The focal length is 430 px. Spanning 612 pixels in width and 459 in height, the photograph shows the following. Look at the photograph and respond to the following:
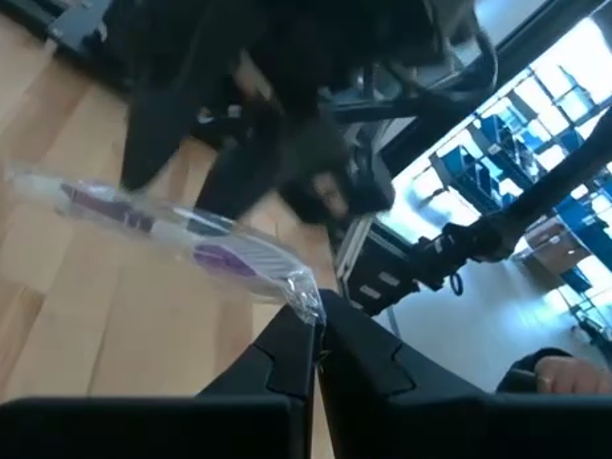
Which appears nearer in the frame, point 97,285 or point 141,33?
point 141,33

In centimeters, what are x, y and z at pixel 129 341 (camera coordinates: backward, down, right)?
(-30.2, 8.1, -12.8)

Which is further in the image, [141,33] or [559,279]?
[559,279]

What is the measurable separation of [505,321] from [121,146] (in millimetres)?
4081

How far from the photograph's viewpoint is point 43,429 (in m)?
0.034

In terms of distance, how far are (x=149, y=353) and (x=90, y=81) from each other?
31.8 centimetres

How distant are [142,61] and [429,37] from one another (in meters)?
0.109

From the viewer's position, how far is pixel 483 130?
4244 millimetres

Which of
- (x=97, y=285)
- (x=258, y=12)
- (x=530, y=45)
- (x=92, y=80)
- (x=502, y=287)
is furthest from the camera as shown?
(x=502, y=287)

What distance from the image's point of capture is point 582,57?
4.217 m

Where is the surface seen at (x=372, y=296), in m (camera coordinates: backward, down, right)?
(-0.765, 0.118, 0.115)

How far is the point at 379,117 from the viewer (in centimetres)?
54.6

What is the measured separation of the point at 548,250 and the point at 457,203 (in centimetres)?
144.8

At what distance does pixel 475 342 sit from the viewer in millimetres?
3102

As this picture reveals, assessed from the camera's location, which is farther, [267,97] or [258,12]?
[267,97]

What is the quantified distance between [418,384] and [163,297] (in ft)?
1.045

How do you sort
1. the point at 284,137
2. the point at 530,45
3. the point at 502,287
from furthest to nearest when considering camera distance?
the point at 502,287, the point at 530,45, the point at 284,137

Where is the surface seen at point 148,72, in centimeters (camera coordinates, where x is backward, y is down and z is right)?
(-15.6, -5.8, -5.9)

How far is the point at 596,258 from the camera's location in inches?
185.76

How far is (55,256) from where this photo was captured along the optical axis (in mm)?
300

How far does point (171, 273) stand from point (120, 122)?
190 mm

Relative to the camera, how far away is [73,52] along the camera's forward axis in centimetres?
43.6

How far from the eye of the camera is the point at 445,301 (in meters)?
3.164
